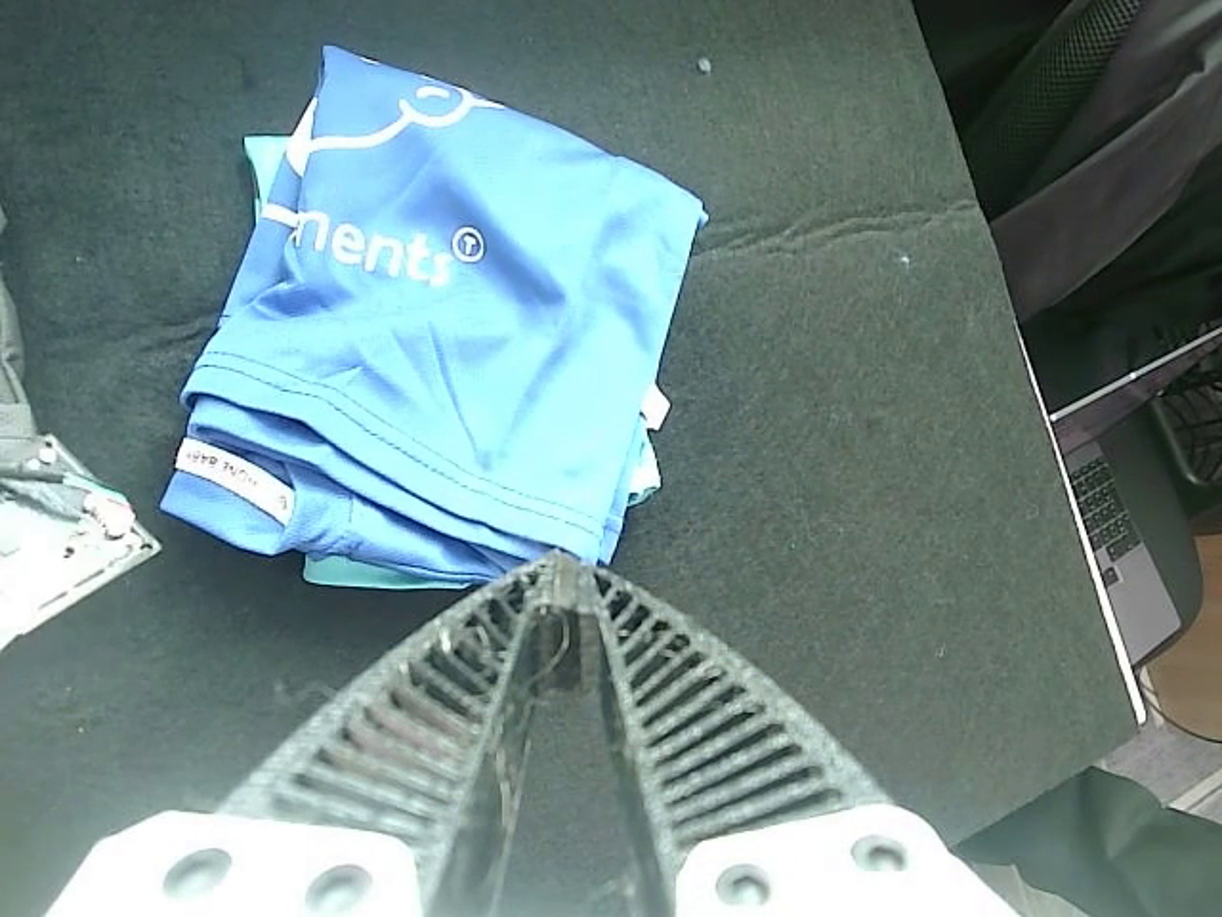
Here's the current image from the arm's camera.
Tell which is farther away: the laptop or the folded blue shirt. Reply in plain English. The laptop is deeper.
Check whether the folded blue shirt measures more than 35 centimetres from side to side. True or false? False.
